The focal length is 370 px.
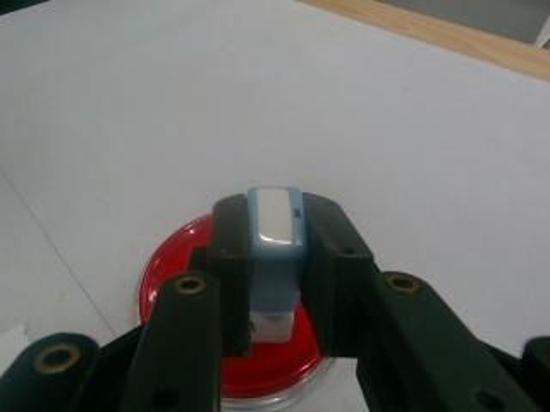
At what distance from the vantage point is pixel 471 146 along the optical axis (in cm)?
21.8

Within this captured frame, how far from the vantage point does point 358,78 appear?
0.27m

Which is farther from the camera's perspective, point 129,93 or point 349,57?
point 349,57

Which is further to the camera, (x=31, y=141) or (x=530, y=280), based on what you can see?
(x=31, y=141)

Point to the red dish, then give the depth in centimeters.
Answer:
[268,369], 12.0 centimeters

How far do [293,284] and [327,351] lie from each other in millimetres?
19

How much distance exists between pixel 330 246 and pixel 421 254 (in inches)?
4.26

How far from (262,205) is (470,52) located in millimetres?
319

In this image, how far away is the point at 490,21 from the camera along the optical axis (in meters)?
1.37

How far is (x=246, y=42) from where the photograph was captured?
304mm

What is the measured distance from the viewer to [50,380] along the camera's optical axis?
1.91 inches

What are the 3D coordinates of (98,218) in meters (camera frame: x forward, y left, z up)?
(0.177, 0.087, -0.006)

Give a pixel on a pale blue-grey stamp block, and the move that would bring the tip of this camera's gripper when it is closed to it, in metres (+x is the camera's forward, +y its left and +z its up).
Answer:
[272,249], offset (-0.028, -0.001, -0.004)

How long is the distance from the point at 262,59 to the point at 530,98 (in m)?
0.18

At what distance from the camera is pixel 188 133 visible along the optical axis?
224mm

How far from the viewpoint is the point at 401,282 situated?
7.2cm

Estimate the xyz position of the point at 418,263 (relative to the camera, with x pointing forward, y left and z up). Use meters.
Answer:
(0.166, -0.061, -0.025)

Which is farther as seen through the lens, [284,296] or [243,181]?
[243,181]

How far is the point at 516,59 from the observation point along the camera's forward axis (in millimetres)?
323
